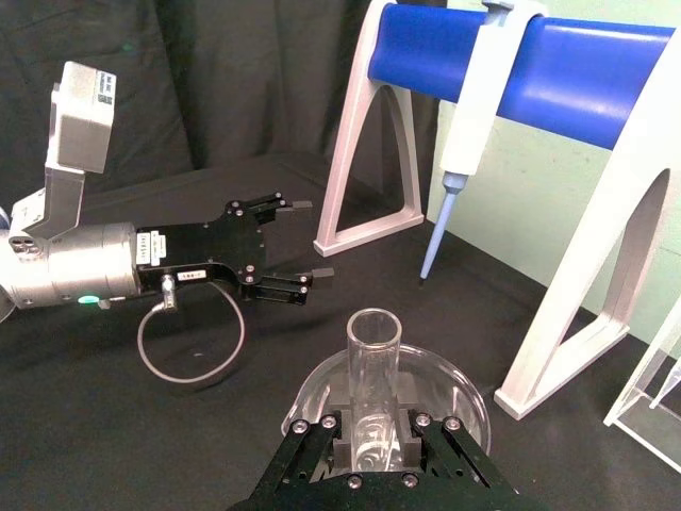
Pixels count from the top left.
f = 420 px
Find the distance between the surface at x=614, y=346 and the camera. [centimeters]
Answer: Maybe 40.0 cm.
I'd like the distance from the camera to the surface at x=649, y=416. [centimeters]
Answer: Its depth is about 32.8 cm.
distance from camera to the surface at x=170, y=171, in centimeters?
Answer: Its depth is about 71.5 cm.
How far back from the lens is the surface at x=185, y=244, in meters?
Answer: 0.327 m, roughly.
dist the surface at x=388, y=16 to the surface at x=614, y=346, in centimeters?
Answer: I'd say 38.5 cm.
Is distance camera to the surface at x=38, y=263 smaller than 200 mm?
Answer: no
